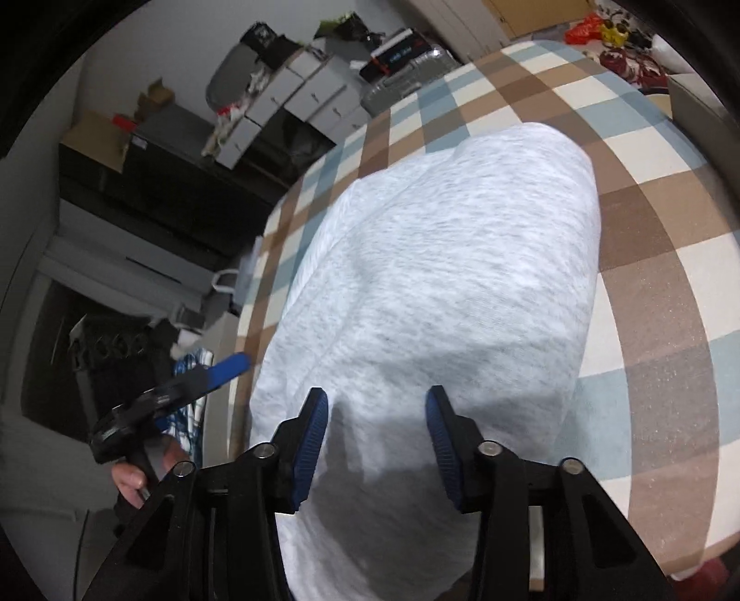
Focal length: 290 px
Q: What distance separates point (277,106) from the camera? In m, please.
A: 1.102 meters.
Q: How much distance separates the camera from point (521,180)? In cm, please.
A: 11.7 centimeters.
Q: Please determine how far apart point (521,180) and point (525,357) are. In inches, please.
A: 3.4 inches.
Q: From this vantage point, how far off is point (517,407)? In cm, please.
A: 10.0 centimeters.
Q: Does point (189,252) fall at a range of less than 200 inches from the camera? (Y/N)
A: Y.
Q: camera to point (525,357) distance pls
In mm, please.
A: 102 millimeters.
